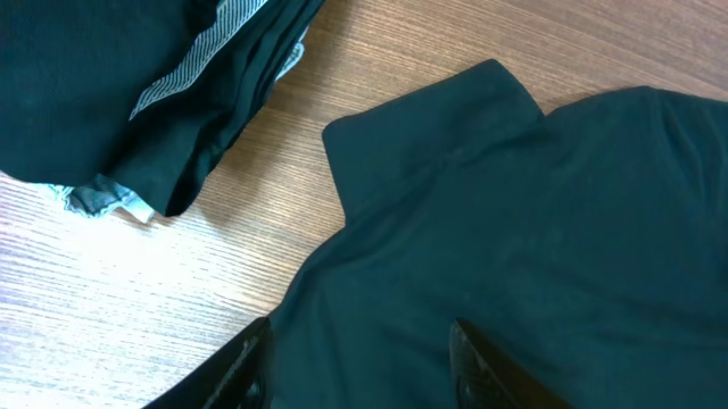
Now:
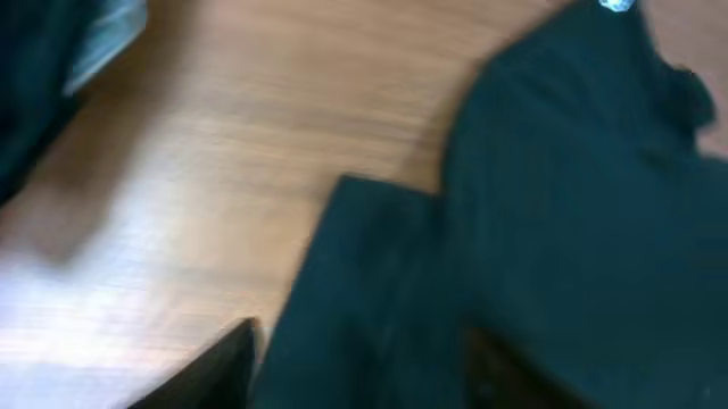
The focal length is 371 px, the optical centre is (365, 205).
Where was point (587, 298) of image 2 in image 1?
[653, 331]
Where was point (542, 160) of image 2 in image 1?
[618, 196]
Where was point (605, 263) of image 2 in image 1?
[676, 301]
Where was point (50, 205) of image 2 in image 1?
[223, 179]
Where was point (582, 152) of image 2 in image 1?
[660, 194]
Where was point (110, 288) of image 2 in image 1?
[254, 248]
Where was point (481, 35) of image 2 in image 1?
[570, 80]
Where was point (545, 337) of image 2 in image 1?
[606, 360]
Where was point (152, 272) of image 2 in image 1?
[284, 241]
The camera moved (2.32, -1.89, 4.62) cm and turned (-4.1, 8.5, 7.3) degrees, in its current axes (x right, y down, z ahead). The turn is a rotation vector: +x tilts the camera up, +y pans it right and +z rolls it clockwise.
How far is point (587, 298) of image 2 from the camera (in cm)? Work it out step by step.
In image 1: (653, 331)
Lens distortion: small
Corrected for the turn = (653, 331) rotated by (4.1, -8.5, -7.3) degrees = (580, 262)
Disparity in y = 262 - 298 = -36 px
Pixels from centre = 262 - 205 = 57 px
Depth = (focal length * move down - pixels from centre * move ahead) / disparity = (371 * (-1.89) - 57 * 4.62) / (-36) = (-701.19 - 263.34) / (-36) = -964.53 / (-36) = 26.8 cm
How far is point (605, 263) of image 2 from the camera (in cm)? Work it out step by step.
In image 1: (676, 301)
Lens distortion: small
Corrected for the turn = (676, 301) rotated by (4.1, -8.5, -7.3) degrees = (596, 233)
Disparity in y = 233 - 263 = -30 px
Pixels from centre = 233 - 205 = 28 px
Depth = (focal length * move down - pixels from centre * move ahead) / disparity = (371 * (-1.89) - 28 * 4.62) / (-30) = (-701.19 - 129.36) / (-30) = -830.55 / (-30) = 27.7 cm
